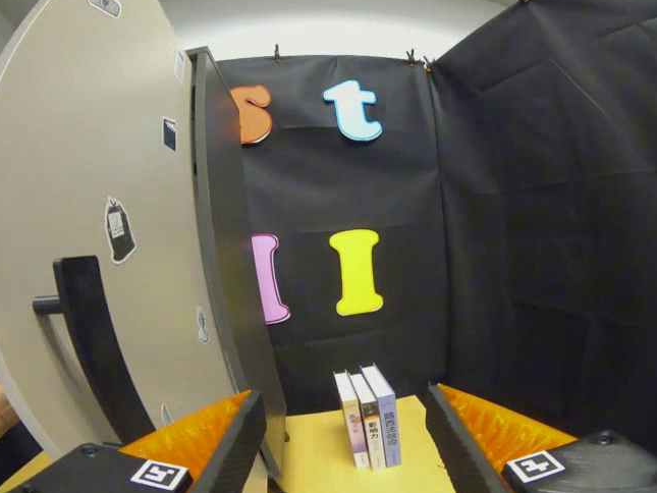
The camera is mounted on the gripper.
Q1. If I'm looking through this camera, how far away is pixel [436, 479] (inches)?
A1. 17.4 in

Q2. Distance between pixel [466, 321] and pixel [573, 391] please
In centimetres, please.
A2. 44.6 cm

